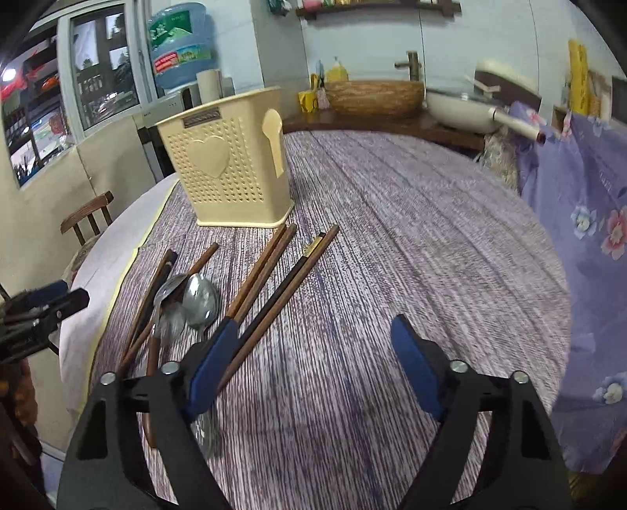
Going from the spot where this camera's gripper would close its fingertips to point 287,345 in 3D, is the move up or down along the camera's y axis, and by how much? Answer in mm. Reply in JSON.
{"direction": "down", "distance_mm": 30}

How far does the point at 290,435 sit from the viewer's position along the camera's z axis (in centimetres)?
11.5

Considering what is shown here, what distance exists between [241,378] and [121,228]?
1.336 feet

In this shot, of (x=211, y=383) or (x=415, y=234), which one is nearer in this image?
(x=211, y=383)

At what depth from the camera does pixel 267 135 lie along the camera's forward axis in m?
0.22

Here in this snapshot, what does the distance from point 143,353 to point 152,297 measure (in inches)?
2.58

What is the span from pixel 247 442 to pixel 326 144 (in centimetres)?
55.3

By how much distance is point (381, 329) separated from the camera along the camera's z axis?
165 mm

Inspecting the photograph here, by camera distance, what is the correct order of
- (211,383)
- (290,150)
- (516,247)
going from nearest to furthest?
(211,383) → (516,247) → (290,150)

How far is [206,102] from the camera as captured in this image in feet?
2.20

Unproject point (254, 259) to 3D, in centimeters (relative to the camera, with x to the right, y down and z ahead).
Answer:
(-6.0, 0.6, 24.3)

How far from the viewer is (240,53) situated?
690mm

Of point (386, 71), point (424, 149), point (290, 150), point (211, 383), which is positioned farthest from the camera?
point (386, 71)

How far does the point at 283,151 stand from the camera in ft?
0.88

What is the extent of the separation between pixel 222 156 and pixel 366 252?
0.18 metres

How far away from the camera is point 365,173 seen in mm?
368

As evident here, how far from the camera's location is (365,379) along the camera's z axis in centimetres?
13.9

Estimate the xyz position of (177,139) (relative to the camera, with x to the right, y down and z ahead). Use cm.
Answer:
(-15.5, -13.1, 22.0)

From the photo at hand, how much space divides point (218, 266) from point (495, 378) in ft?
0.81

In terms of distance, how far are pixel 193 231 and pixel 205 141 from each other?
134mm

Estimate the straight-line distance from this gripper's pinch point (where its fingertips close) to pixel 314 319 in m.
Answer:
0.05

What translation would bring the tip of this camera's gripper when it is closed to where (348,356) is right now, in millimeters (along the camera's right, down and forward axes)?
(23, 33, 25)

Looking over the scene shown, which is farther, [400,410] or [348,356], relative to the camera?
[348,356]

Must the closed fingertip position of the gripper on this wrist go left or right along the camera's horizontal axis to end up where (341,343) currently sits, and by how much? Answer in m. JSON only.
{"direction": "right", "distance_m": 0.019}

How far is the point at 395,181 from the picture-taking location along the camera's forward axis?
339 mm

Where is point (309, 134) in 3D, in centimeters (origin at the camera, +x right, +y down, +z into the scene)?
(-1.1, -32.9, 60.7)
